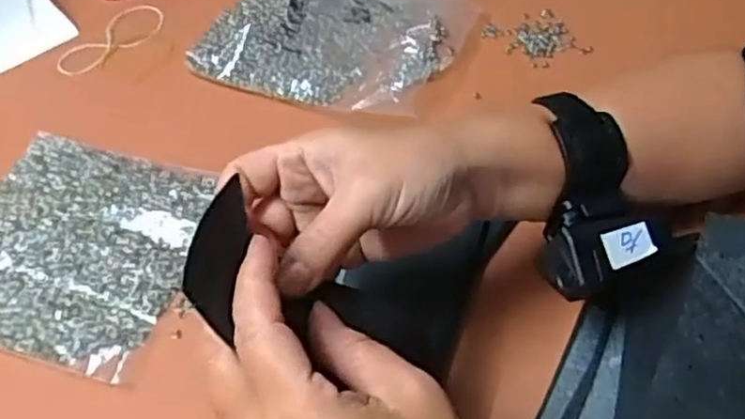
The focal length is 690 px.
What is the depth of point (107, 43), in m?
0.60
